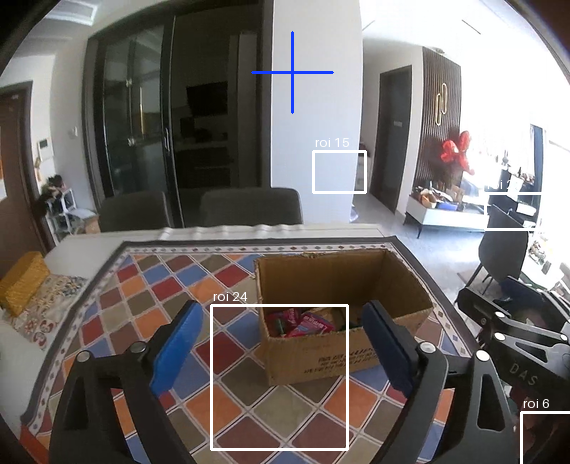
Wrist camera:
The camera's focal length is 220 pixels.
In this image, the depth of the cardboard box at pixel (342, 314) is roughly four hundred six millimetres.
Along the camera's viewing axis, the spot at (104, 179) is one thousand three hundred sixty-nine millimetres out.
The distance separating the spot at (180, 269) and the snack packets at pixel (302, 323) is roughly three hundred sixty-seven millimetres.
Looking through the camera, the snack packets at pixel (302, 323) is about three hundred forty-five millimetres away.
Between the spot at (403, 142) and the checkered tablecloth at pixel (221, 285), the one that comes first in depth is the checkered tablecloth at pixel (221, 285).
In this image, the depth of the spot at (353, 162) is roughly one thousand four hundred two millimetres.
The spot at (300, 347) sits two hundred twenty-one millimetres from the camera.
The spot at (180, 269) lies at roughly five hundred thirty-eight millimetres from the camera.
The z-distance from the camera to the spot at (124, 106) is one thousand one hundred twenty-two millimetres.
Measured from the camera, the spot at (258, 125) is one thousand two hundred eighty-seven millimetres away.
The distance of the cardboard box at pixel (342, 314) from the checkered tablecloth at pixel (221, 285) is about two hundred seventy-eight millimetres.
